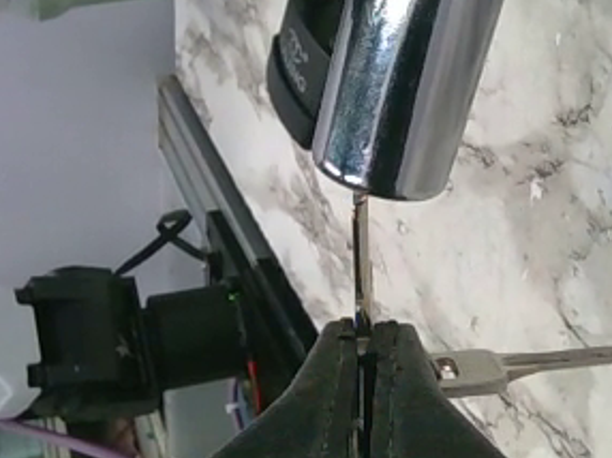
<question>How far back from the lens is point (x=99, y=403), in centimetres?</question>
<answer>50.7 cm.</answer>
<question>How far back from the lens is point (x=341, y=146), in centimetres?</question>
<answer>12.1 cm.</answer>
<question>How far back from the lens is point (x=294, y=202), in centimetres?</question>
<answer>46.0 cm.</answer>
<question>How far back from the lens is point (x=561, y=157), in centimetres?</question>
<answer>22.6 cm.</answer>
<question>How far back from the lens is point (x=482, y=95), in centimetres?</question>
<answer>26.1 cm.</answer>
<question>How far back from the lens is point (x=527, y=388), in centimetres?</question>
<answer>25.9 cm.</answer>
